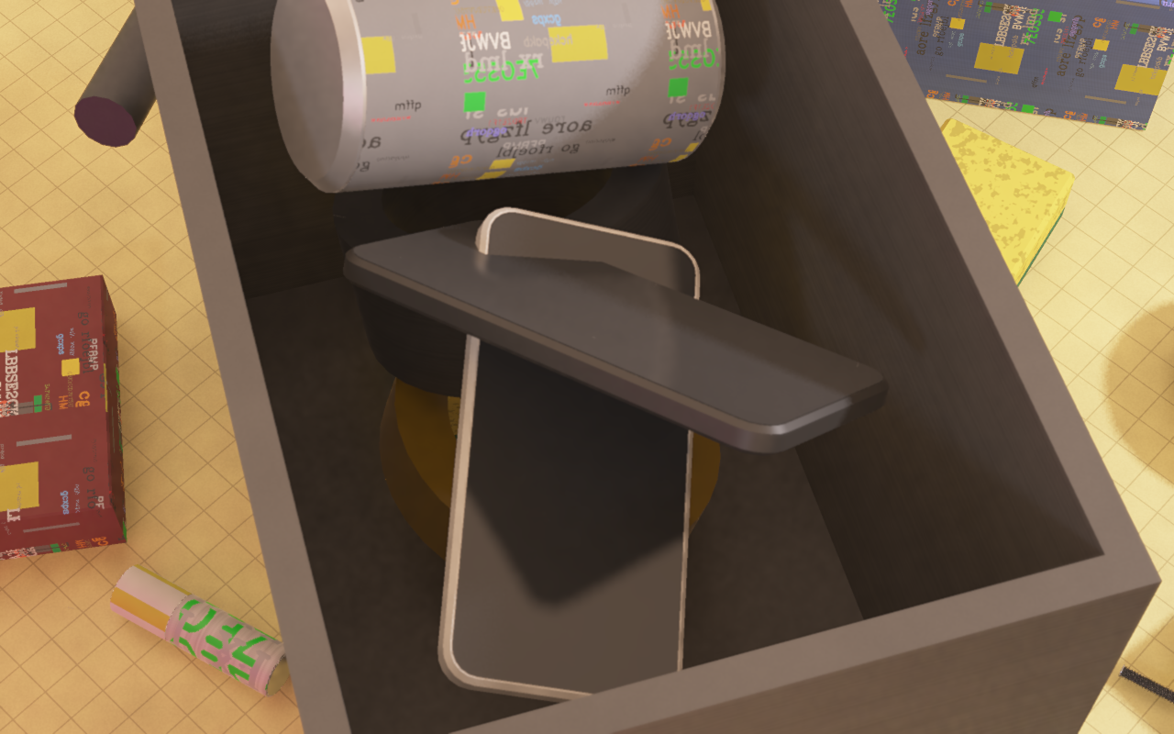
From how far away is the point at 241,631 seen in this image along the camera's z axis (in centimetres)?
68.6

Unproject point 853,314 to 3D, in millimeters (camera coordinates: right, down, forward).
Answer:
(83, -16, 630)

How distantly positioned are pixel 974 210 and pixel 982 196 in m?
0.251

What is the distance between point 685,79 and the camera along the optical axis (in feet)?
1.958

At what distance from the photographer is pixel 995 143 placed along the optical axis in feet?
2.588

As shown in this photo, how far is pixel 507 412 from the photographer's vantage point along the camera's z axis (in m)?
0.564

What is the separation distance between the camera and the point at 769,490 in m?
0.733

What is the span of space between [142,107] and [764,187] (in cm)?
21.2

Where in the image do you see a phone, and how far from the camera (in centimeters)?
(626, 339), 53.2 centimeters

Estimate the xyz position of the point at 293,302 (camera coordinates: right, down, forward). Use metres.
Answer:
(-0.112, -0.025, 0.775)

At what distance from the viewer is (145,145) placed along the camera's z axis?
0.819m

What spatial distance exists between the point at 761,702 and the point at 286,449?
318mm

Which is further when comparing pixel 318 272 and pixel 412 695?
pixel 318 272

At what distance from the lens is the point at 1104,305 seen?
780mm

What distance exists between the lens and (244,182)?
28.26 inches

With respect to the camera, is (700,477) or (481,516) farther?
(700,477)

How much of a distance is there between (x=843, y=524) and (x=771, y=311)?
82 mm

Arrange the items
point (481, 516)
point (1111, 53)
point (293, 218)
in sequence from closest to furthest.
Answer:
point (481, 516), point (293, 218), point (1111, 53)
